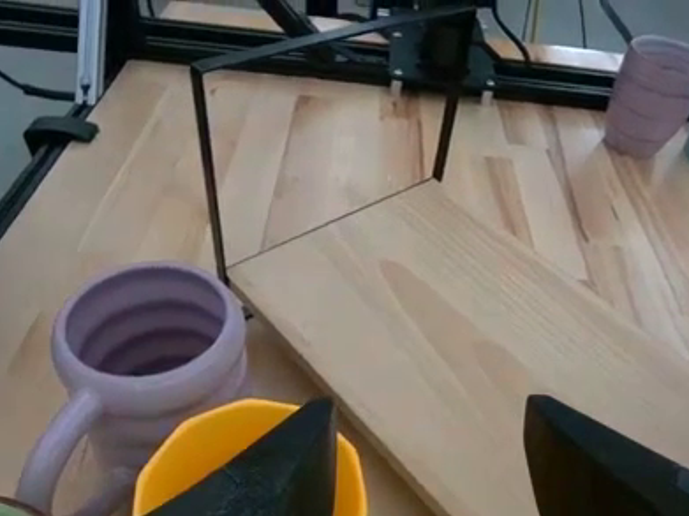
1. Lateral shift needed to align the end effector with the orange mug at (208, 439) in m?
left 0.088 m
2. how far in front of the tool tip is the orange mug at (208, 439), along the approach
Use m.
0.118 m
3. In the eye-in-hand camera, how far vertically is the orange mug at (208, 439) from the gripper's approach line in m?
down 0.081 m
